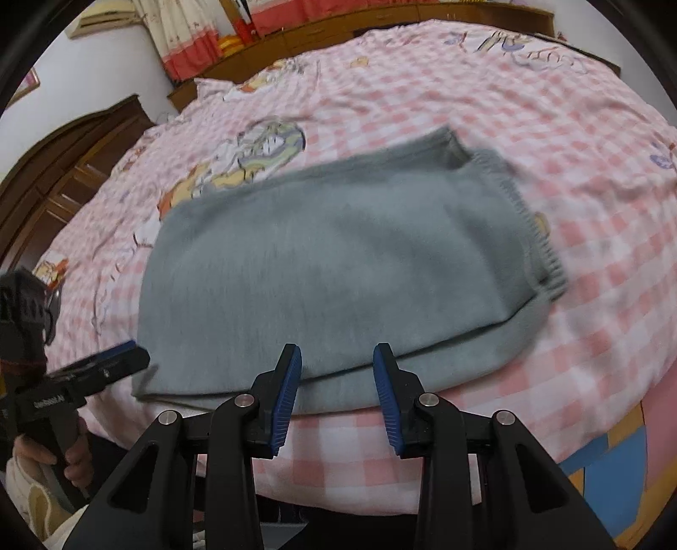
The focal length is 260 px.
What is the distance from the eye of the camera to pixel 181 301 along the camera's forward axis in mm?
181

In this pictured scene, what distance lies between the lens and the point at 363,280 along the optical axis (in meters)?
0.15

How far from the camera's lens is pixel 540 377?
0.10 meters

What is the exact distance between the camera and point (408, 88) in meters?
0.29

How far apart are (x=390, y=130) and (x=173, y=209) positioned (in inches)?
9.78

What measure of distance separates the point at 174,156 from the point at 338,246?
0.58 m

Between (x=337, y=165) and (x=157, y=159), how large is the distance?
2.346 ft

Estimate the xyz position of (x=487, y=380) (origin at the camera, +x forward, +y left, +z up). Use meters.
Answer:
(0.109, -0.074, -0.048)

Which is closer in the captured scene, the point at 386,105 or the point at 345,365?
the point at 345,365

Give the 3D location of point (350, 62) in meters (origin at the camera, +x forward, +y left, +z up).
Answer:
(0.443, -0.026, 0.514)

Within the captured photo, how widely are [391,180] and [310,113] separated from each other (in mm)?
253

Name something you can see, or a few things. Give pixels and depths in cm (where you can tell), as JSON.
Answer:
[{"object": "pants", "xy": [330, 262], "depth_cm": 15.7}, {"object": "pale sleeve", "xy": [34, 499]}]

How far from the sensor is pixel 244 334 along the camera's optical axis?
0.15 m

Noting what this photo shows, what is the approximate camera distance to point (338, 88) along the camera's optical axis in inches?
14.66

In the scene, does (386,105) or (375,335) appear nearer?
(375,335)

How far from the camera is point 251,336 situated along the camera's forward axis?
0.15 meters

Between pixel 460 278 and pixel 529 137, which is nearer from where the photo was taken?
pixel 460 278

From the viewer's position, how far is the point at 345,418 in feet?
0.40
